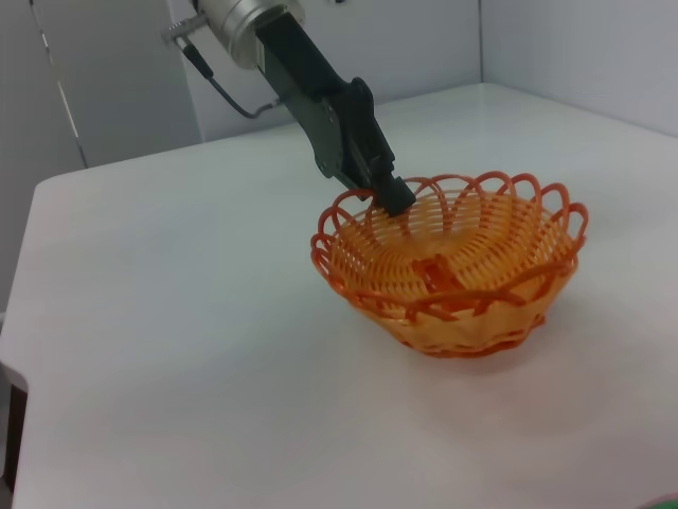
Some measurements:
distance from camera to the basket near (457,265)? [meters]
0.397
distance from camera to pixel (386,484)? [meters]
0.278
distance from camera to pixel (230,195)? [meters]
0.629
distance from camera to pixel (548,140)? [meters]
0.645
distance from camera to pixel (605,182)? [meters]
0.531
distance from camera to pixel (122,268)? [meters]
0.510
